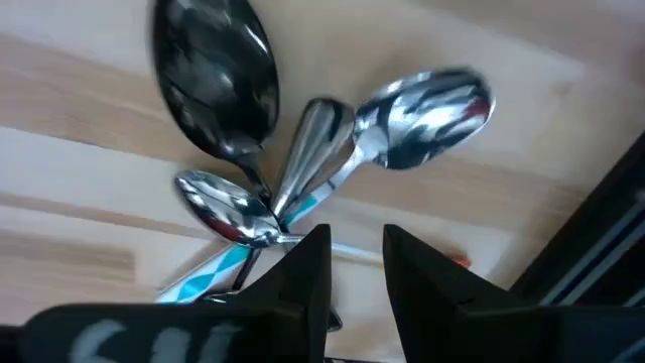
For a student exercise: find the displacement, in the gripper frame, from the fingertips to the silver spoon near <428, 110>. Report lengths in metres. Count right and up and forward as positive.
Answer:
0.029, 0.038, 0.031
